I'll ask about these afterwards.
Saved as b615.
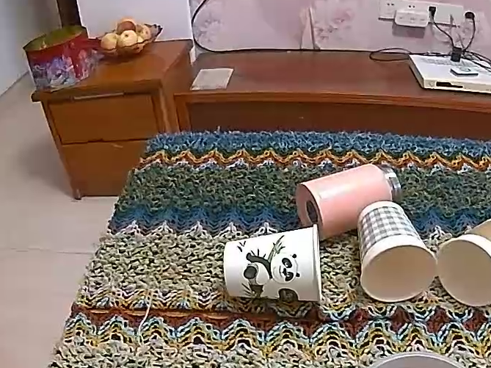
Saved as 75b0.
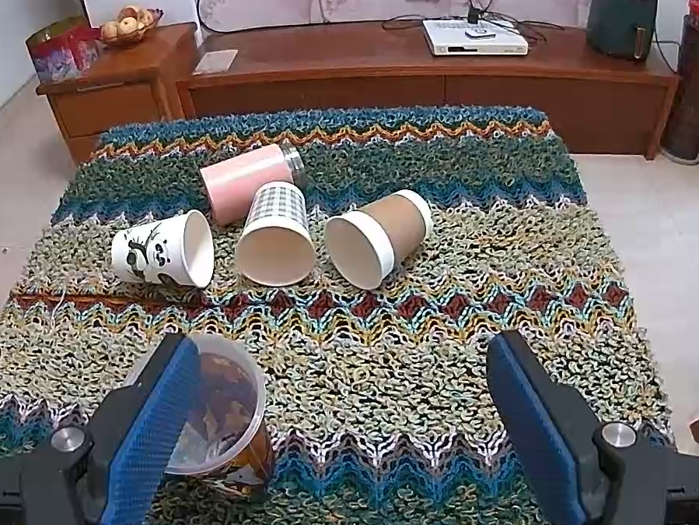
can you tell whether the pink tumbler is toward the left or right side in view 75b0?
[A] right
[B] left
B

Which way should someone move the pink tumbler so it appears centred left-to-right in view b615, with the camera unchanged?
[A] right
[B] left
B

